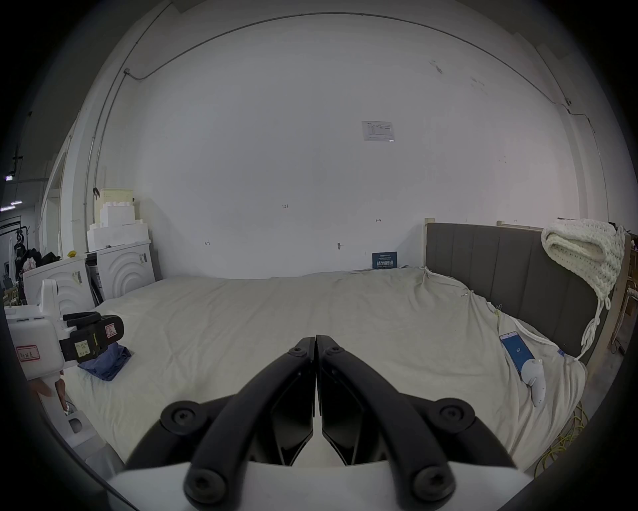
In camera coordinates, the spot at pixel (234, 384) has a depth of 1.1 ft.
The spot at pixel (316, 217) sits 4.0 ft from the camera.
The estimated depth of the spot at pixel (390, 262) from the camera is 4.1 ft.
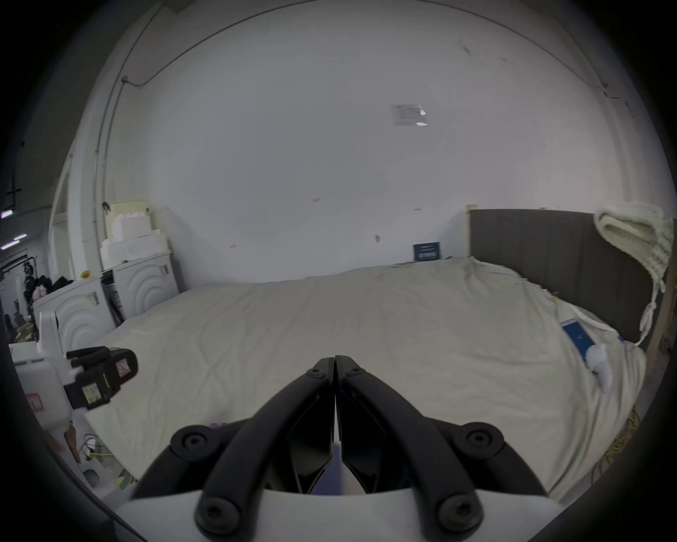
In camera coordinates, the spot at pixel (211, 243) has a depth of 4.3 ft.
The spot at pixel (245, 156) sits 3.7 ft from the camera.
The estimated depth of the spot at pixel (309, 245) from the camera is 4.1 ft.
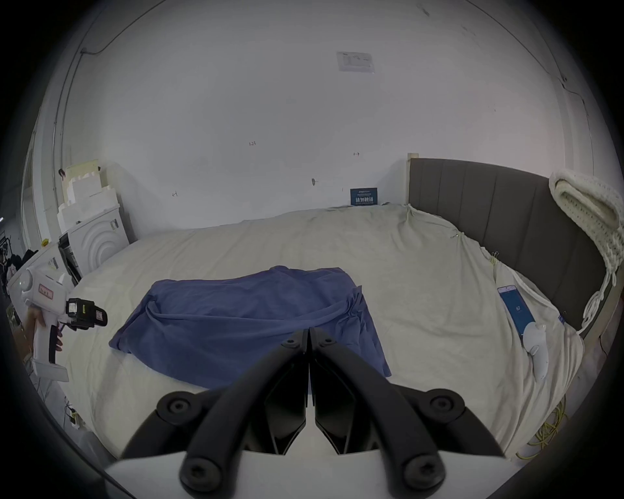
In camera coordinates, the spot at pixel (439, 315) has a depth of 1.0 ft.
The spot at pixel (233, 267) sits 1.8 ft from the camera.
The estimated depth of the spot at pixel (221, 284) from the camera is 1.5 ft.
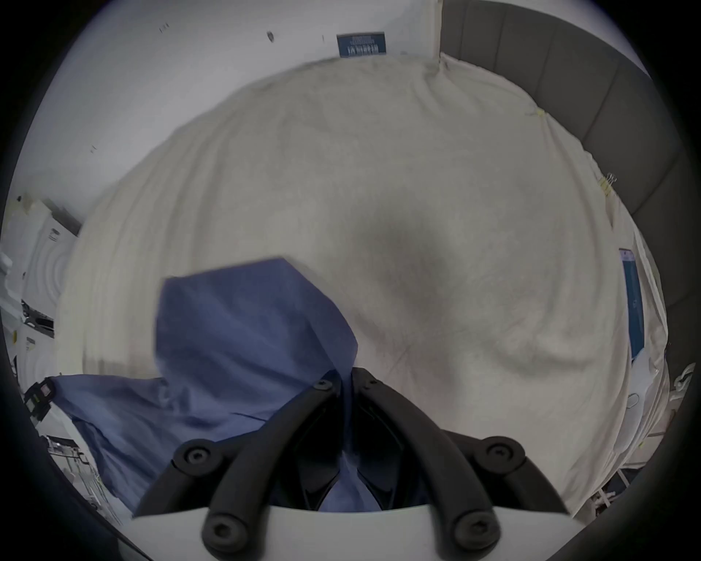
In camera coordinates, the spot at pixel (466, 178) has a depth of 0.6 ft.
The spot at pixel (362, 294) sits 0.5 ft from the camera.
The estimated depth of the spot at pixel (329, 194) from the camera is 0.6 ft.
